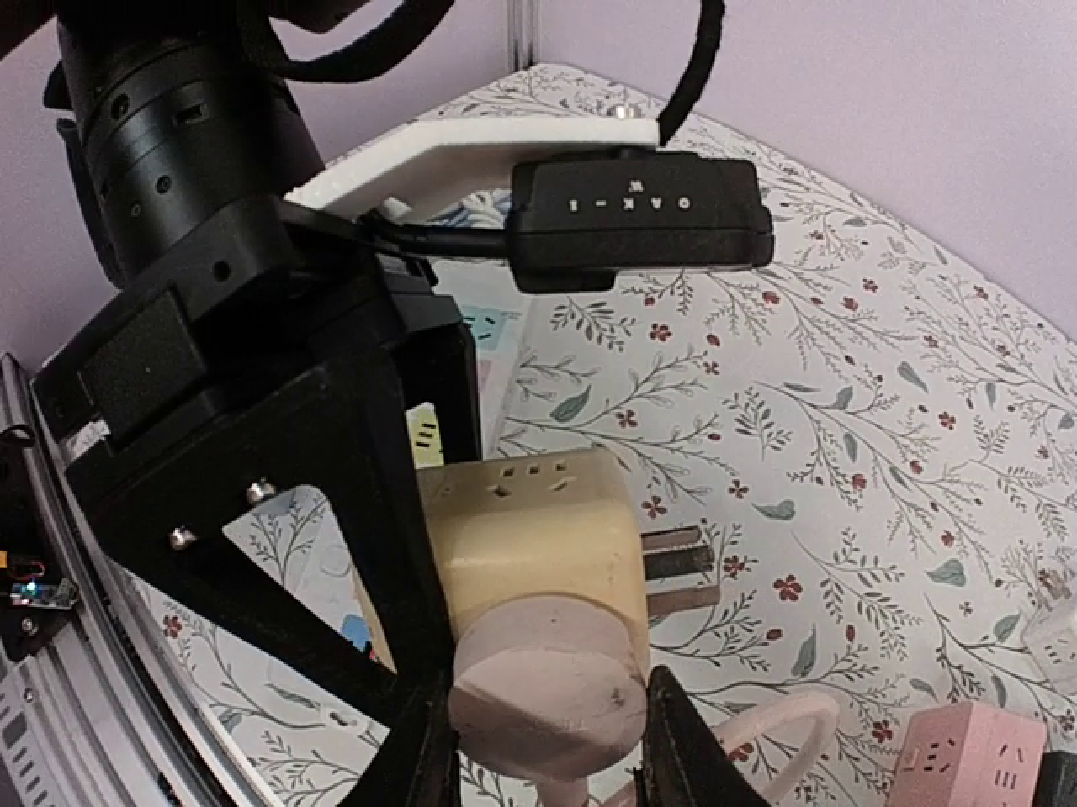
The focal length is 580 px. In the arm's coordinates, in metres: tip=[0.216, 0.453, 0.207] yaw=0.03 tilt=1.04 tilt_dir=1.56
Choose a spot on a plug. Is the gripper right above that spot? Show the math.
Plug: pixel (547, 690)
Where the gripper would land: (547, 696)
Error right in the picture: about -0.001 m
Error up in the picture: about 0.000 m
Picture right, in the arm's axes = (cos(yaw), sin(yaw)) = (cos(0.03), sin(0.03)) = (1.000, 0.030)
Picture up, in the arm's axes = (-sin(yaw), cos(yaw)) = (-0.030, 1.000)
Move = error right * picture right + error up * picture up = -0.001 * (1.000, 0.030) + 0.000 * (-0.030, 1.000) = (-0.001, 0.000) m
Target = tip + move = (0.216, 0.453) + (-0.001, 0.000) = (0.215, 0.453) m
Distance to move = sqrt((-0.001)^2 + 0.000^2) = 0.001 m
Lined up (within 0.02 m)? 0.001 < 0.02, so yes
